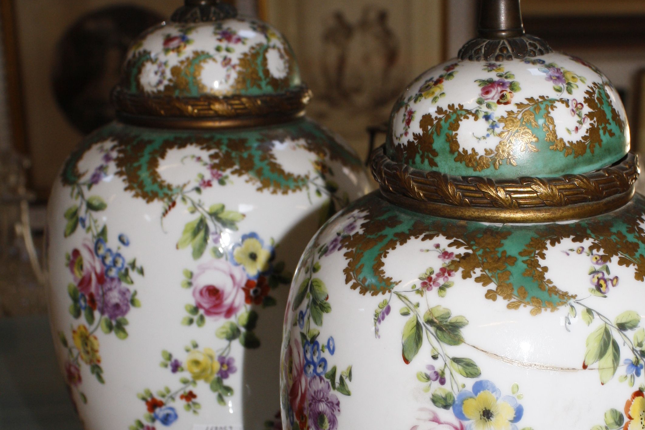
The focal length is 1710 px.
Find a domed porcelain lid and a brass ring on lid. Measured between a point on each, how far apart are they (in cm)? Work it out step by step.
Domed porcelain lid: pixel (510, 117), depth ≈ 69.1 cm
Brass ring on lid: pixel (507, 194), depth ≈ 68.5 cm
Offset in the image plane ≈ 3.1 cm
Depth offset = 69.1 - 68.5 = 0.6 cm
Distance = √(offset in the image plane² + depth offset²) = √(3.1² + 0.6²) = 3.2 cm
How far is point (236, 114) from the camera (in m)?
0.865
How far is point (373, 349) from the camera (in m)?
0.685
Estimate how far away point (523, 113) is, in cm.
69.2
